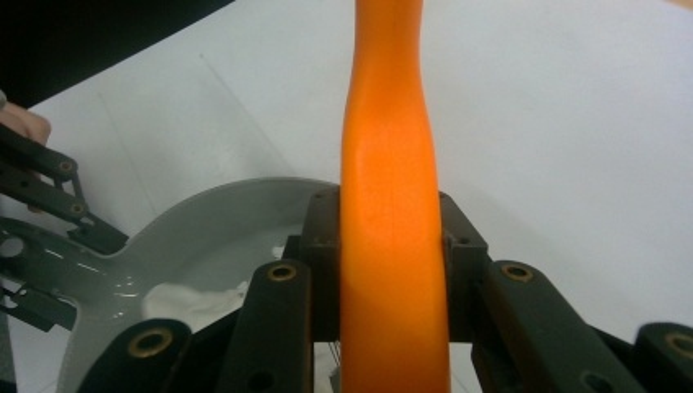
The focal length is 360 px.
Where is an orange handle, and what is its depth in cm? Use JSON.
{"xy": [396, 357], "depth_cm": 7.2}
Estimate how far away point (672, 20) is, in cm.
25.0
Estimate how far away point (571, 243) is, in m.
0.189
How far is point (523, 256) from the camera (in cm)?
19.0
